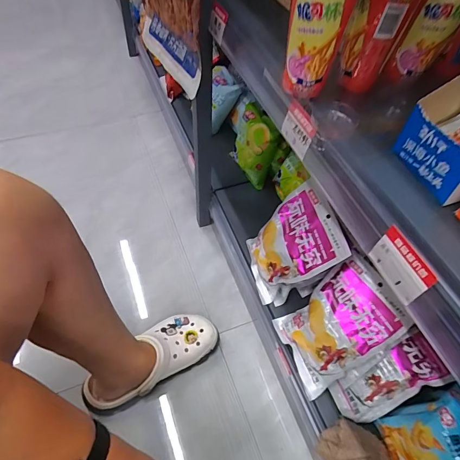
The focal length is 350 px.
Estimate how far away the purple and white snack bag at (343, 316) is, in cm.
58.2
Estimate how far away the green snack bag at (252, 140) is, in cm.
81.0
